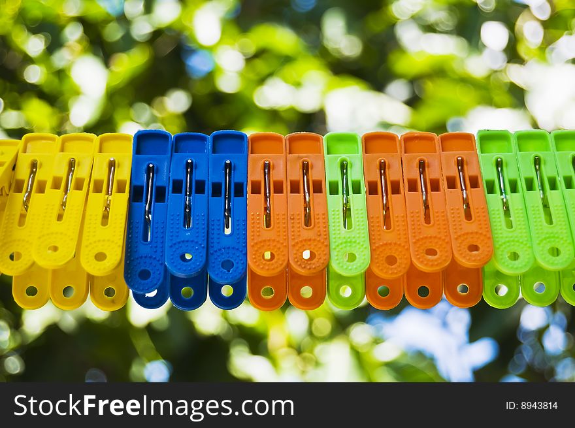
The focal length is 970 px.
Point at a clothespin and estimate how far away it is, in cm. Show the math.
Pixel: (227, 218)
Edge pixels: (226, 308), (229, 131)
Size in the image = √((229 − 226)² + (308 − 131)²) = 177 px
Physical size ≈ 7.1 cm
Depth = focal length × physical size / size in the image = 970 × 7.1 / 177 = 38.9 cm
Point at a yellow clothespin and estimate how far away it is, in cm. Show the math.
Pixel: (107, 205)
Edge pixels: (98, 276), (116, 133)
Size in the image = √((116 − 98)² + (276 − 133)²) = 144 px
Physical size ≈ 5.6 cm
Depth = focal length × physical size / size in the image = 970 × 5.6 / 144 = 37.7 cm
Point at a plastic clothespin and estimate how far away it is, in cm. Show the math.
Pixel: (306, 220)
Edge pixels: (305, 132), (309, 309)
Size in the image = √((309 − 305)² + (309 − 132)²) = 177 px
Physical size ≈ 7.0 cm
Depth = focal length × physical size / size in the image = 970 × 7.0 / 177 = 38.4 cm
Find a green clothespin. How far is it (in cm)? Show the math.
Pixel: (345, 220)
Edge pixels: (343, 132), (348, 308)
Size in the image = √((348 − 343)² + (308 − 132)²) = 176 px
Physical size ≈ 7.0 cm
Depth = focal length × physical size / size in the image = 970 × 7.0 / 176 = 38.6 cm
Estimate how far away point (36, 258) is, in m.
0.363
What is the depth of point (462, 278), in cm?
40.1
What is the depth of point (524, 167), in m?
0.389
